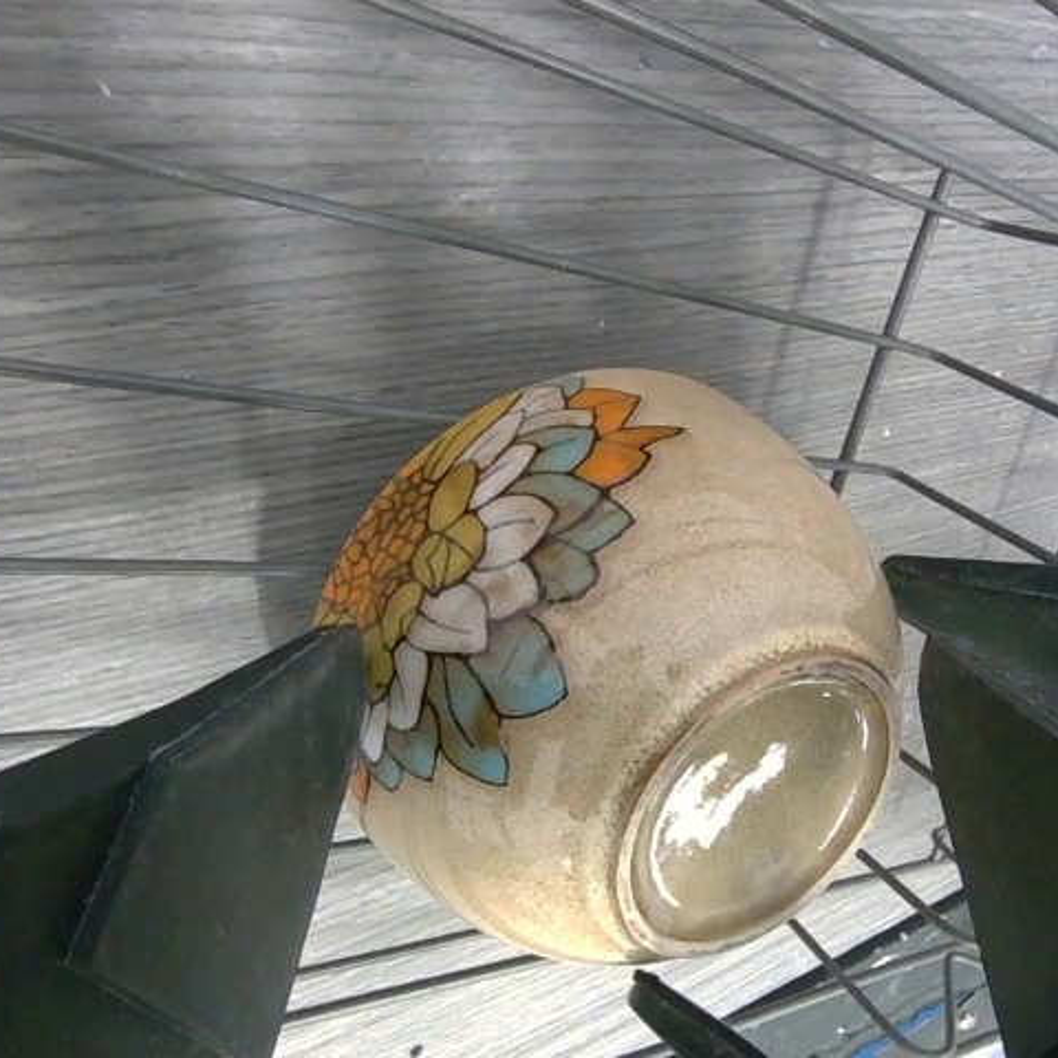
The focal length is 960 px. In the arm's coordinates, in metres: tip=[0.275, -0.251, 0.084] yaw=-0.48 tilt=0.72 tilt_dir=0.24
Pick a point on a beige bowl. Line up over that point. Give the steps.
Beige bowl: at (607, 583)
Where the gripper would land: (636, 647)
Gap right in the picture ~ -0.011 m
Gap up in the picture ~ 0.018 m
Picture right, in the arm's axes = (cos(yaw), sin(yaw)) = (cos(-0.48), sin(-0.48)) = (0.887, -0.462)
Picture up, in the arm's axes = (-sin(yaw), cos(yaw)) = (0.462, 0.887)
Move = gap right * picture right + gap up * picture up = -0.011 * (0.887, -0.462) + 0.018 * (0.462, 0.887) = (-0.001, 0.021) m
New position = tip + move = (0.275, -0.251) + (-0.001, 0.021) = (0.274, -0.230) m
Distance to move = sqrt((-0.001)**2 + 0.021**2) = 0.021 m
Lined up to begin with (within 0.02 m)? 0.021 >= 0.02, so no
